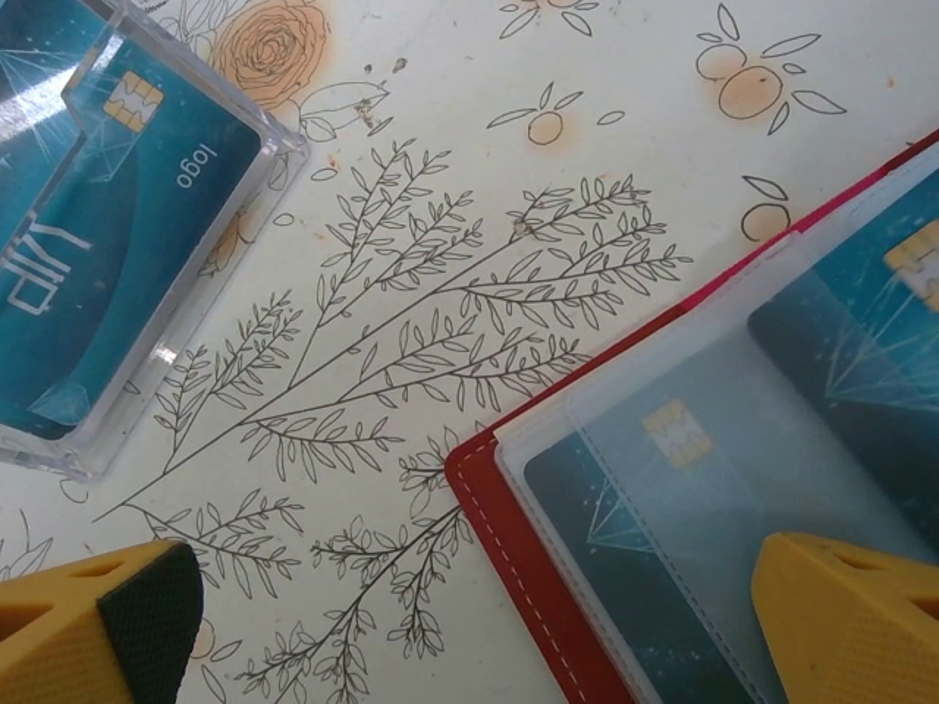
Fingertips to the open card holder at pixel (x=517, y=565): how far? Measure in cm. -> 2 cm
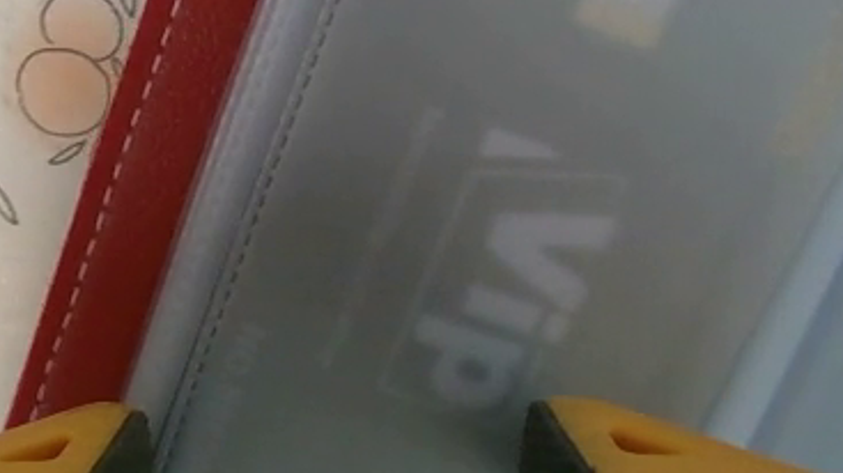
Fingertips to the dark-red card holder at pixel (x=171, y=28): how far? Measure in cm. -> 5 cm
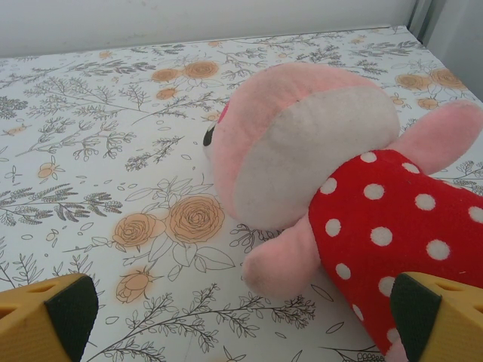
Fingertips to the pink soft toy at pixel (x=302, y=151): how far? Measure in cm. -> 7 cm
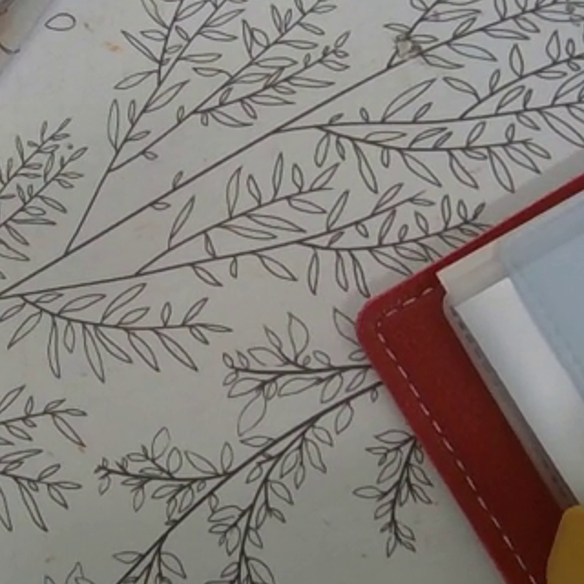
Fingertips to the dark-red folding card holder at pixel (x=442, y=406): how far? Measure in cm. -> 4 cm
